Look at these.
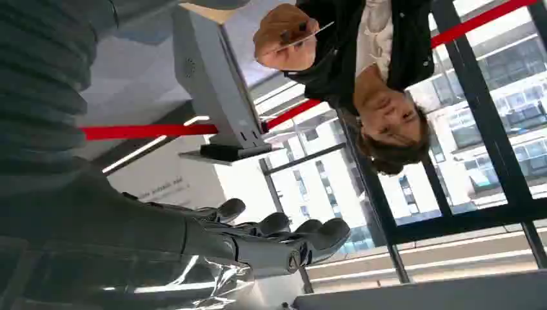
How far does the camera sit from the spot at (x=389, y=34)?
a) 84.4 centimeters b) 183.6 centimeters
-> a
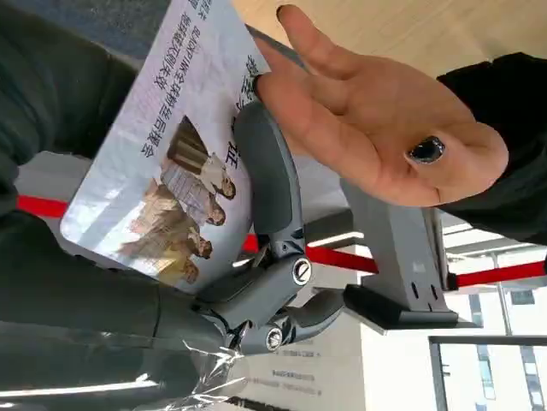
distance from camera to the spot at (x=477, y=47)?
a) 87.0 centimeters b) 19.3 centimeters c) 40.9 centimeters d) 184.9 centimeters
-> c
